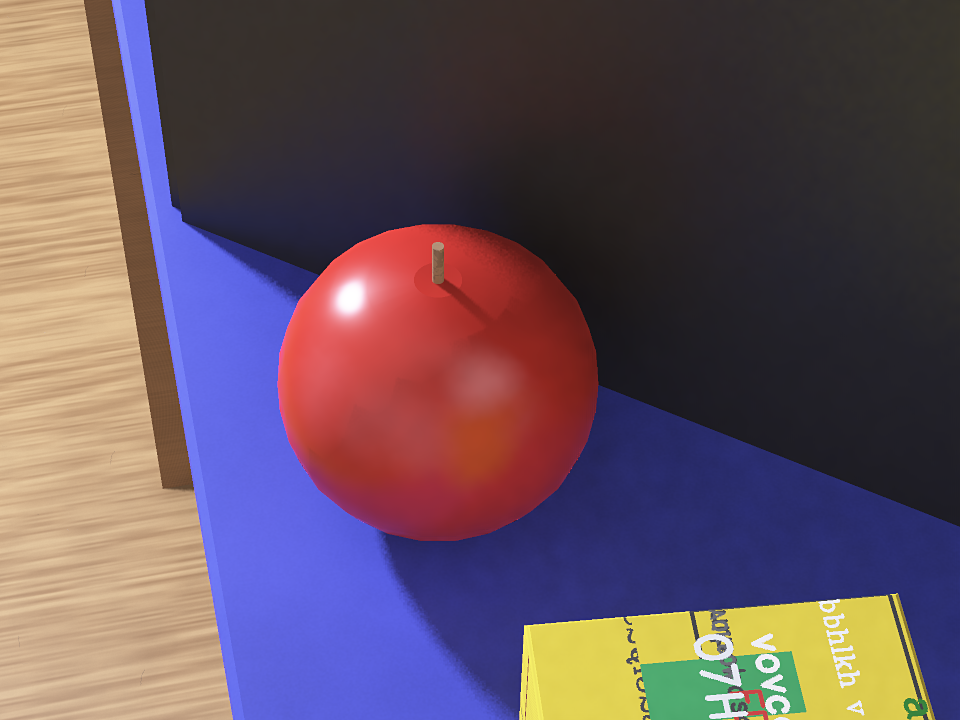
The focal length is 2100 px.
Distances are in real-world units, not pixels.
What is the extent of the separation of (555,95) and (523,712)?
0.140 meters

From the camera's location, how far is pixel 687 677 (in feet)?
1.182

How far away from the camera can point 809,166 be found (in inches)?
16.98

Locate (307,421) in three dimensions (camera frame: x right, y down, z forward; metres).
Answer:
(-0.037, 0.013, 0.448)

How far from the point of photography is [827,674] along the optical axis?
1.184 ft

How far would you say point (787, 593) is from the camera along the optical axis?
1.550 ft

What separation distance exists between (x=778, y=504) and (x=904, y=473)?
30 mm

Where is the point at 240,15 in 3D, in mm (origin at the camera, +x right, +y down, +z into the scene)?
(-55, -79, 482)

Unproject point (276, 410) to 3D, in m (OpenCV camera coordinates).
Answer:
(-0.049, 0.012, 0.506)

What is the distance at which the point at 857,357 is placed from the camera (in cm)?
46.3

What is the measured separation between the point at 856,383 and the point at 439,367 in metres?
0.099

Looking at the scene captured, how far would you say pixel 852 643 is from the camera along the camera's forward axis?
0.365 meters

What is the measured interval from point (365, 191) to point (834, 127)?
0.129m

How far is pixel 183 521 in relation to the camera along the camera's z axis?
139.1cm

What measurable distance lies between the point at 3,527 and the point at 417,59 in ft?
3.231

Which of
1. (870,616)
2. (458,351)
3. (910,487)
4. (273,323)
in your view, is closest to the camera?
(870,616)

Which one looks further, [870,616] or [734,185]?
[734,185]

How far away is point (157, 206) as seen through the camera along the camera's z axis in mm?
551

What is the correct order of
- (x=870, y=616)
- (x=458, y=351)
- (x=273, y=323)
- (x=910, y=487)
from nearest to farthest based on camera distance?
1. (x=870, y=616)
2. (x=458, y=351)
3. (x=910, y=487)
4. (x=273, y=323)

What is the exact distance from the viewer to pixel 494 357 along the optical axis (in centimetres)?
43.7

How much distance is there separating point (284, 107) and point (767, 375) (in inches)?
5.12
